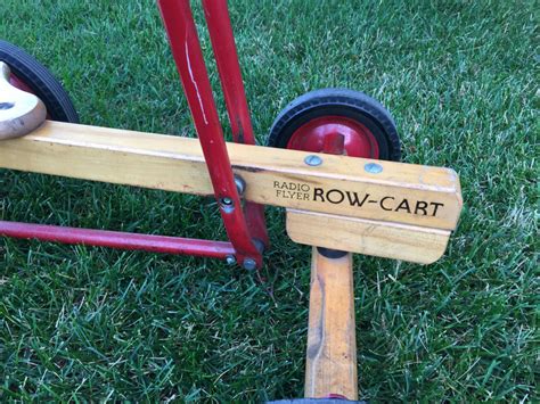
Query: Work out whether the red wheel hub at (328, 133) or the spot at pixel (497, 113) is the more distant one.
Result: The spot at pixel (497, 113)
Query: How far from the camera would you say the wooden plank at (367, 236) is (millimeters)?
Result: Roughly 1024 mm
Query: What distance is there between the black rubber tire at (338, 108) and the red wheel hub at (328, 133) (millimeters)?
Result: Roughly 45 mm
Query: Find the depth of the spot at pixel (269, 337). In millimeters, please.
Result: Roughly 1115 mm
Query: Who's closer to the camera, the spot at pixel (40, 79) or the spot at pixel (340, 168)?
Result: The spot at pixel (340, 168)
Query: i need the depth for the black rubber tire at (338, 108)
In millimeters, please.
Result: Roughly 1129 mm
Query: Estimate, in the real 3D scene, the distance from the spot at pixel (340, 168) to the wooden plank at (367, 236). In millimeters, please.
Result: Roughly 90 mm
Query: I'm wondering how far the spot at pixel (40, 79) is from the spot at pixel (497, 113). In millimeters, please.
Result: Roughly 785 mm
